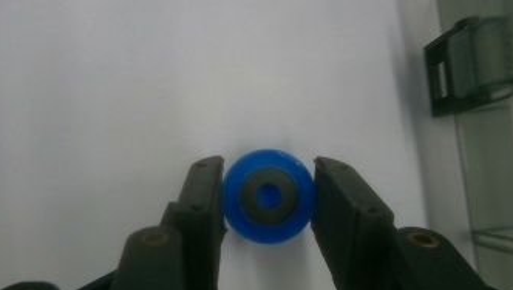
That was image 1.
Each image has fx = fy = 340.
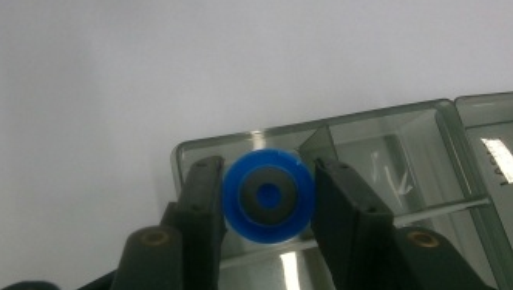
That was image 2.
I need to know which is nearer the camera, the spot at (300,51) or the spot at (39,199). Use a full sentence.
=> Out of the spot at (300,51) and the spot at (39,199), closest to the camera is the spot at (39,199).
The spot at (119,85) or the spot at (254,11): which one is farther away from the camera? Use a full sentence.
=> For the spot at (119,85) versus the spot at (254,11), the deeper object is the spot at (254,11).
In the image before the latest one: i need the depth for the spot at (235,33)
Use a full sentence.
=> Looking through the camera, the spot at (235,33) is about 13.0 cm away.
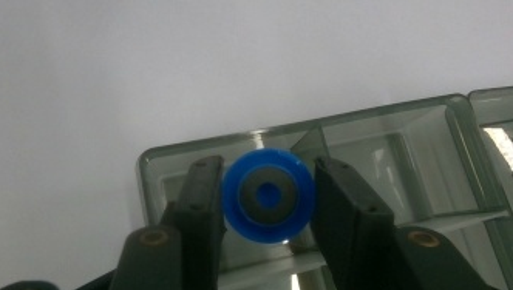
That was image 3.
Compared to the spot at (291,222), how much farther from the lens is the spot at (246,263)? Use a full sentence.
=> The difference in camera distance, the spot at (246,263) minus the spot at (291,222), is 6.0 cm.
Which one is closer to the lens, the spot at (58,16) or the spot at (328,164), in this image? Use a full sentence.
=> Depth-wise, of the spot at (58,16) and the spot at (328,164), the nearer is the spot at (328,164).
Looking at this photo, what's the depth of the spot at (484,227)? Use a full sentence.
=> The range from the camera to the spot at (484,227) is 14.0 cm.
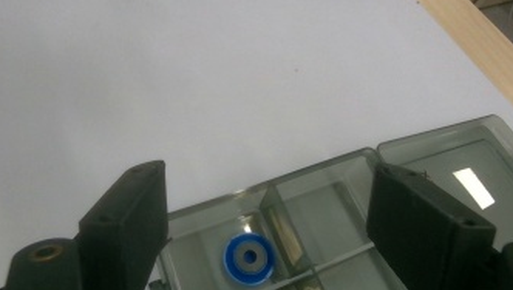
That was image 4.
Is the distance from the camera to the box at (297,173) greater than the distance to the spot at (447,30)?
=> no
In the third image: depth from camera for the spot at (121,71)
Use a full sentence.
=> Along the camera's viewing axis, the spot at (121,71) is 16.0 cm out.
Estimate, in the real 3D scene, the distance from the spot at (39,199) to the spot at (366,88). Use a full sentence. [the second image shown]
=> The distance from the spot at (39,199) to the spot at (366,88) is 18.6 cm.
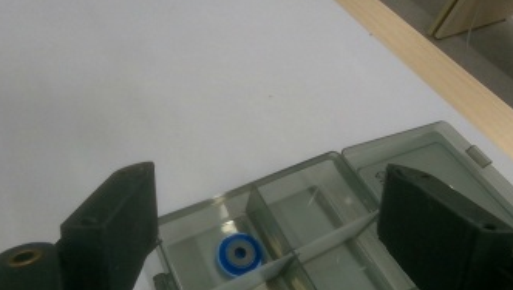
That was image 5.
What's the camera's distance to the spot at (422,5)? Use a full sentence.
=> Seen from the camera, the spot at (422,5) lies at a depth of 177.3 cm.
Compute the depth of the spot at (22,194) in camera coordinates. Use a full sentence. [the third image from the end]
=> Looking through the camera, the spot at (22,194) is about 13.6 cm away.
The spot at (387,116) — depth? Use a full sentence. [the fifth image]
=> The spot at (387,116) sits 32.0 cm from the camera.
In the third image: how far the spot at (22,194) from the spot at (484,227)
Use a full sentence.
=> The vector from the spot at (22,194) to the spot at (484,227) has a length of 19.3 cm.
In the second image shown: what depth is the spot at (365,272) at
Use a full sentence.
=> Along the camera's viewing axis, the spot at (365,272) is 7.0 cm out.
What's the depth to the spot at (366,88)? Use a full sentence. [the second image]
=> The camera is separated from the spot at (366,88) by 20.6 cm.
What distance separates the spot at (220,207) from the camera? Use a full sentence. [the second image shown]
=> The estimated depth of the spot at (220,207) from the camera is 8.2 cm.
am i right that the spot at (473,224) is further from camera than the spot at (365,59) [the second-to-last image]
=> no
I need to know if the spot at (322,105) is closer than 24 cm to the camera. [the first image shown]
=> yes
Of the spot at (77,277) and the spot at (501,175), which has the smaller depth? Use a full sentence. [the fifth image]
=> Of the spot at (77,277) and the spot at (501,175), the one in front from the camera's view is the spot at (77,277).
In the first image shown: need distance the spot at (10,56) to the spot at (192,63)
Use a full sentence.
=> In the real scene, the spot at (10,56) and the spot at (192,63) are separated by 6.8 cm, point to point.
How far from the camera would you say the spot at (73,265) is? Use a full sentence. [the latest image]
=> From the lens, the spot at (73,265) is about 5.8 cm away.
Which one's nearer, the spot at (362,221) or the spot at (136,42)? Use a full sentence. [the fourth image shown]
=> Out of the spot at (362,221) and the spot at (136,42), closest to the camera is the spot at (362,221).
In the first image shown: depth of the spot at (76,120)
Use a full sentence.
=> The camera sees the spot at (76,120) at a depth of 12.0 cm.
